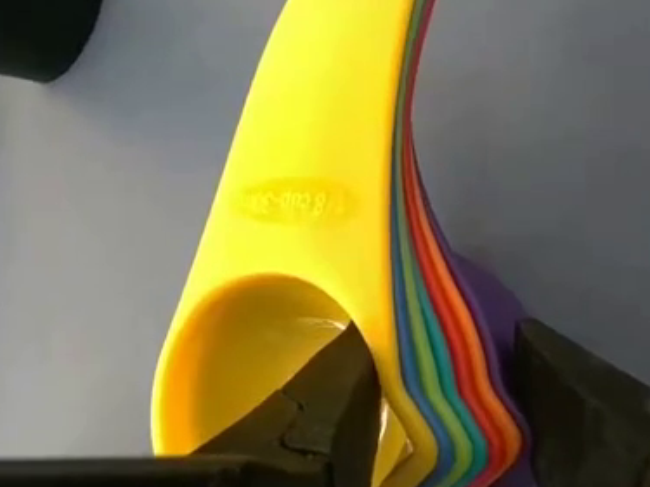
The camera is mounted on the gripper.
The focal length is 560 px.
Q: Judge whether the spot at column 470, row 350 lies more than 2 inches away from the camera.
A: Yes.
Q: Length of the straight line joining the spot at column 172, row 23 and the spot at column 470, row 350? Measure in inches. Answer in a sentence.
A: They're about 8.5 inches apart.
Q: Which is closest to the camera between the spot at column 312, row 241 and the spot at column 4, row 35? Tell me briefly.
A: The spot at column 312, row 241.
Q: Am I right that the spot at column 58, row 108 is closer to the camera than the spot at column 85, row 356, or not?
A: No.
